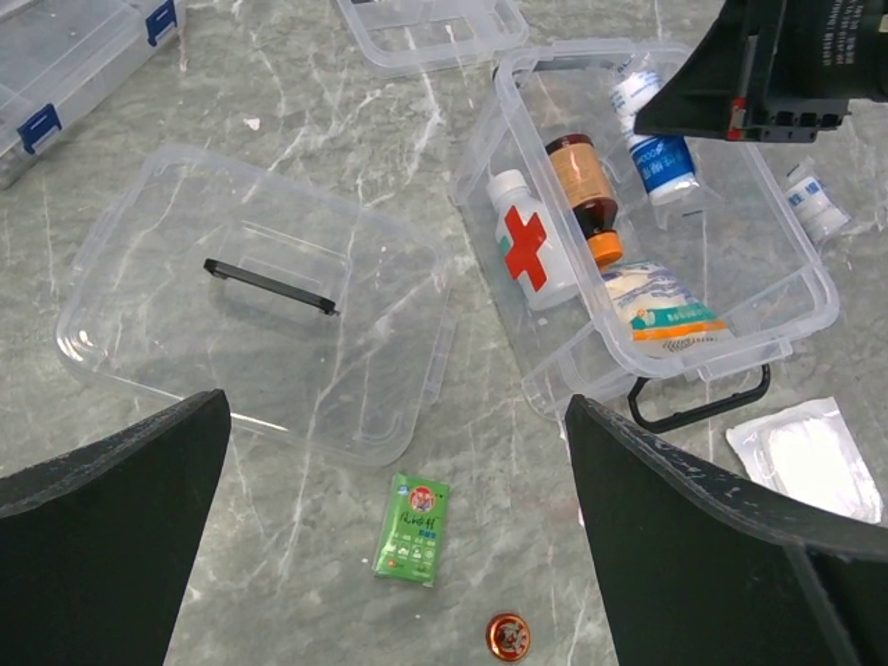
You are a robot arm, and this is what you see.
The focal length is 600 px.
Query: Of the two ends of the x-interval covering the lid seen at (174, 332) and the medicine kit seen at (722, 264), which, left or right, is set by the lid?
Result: left
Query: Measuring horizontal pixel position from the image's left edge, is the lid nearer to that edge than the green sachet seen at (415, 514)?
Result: yes
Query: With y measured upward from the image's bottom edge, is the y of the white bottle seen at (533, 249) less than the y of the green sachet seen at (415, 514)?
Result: no
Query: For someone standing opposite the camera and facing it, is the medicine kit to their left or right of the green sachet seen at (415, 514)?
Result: left
